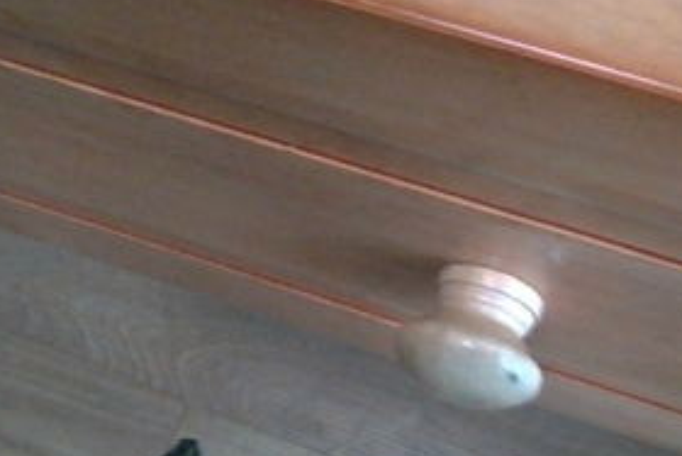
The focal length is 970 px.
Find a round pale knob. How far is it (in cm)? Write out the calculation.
Position in the image: (468, 354)
Endpoints: (466, 405), (474, 267)
Size in pixels = √((474 − 466)² + (405 − 267)²) = 138 px
Real size ≈ 2.3 cm
Distance from the camera = focal length × real size ÷ size in pixels = 970 × 2.3 ÷ 138 = 16.2 cm
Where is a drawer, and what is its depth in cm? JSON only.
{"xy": [651, 330], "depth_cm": 16.0}
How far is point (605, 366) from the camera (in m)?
0.18
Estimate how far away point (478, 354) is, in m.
0.15
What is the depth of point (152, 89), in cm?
14.6
